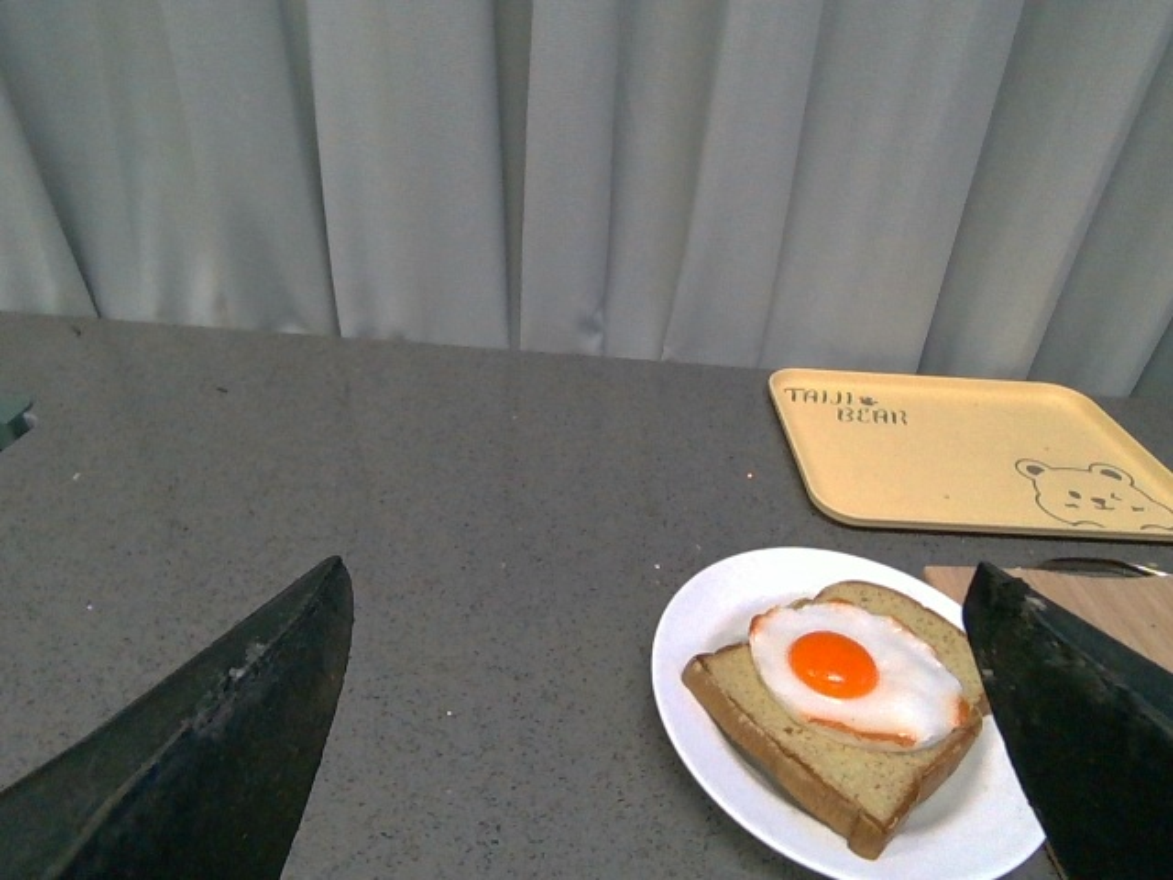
Q: I'm curious how long the egg slice seen at (845, 668) is. Tell me briefly.
A: About 10.5 cm.
Q: I'm wondering how far the egg slice seen at (845, 668) is from the plate seen at (955, 838). Tell me briefly.
A: Somewhere around 8.3 cm.
Q: Camera distance of the egg slice seen at (845, 668)? Tell me briefly.
A: Roughly 35.8 cm.
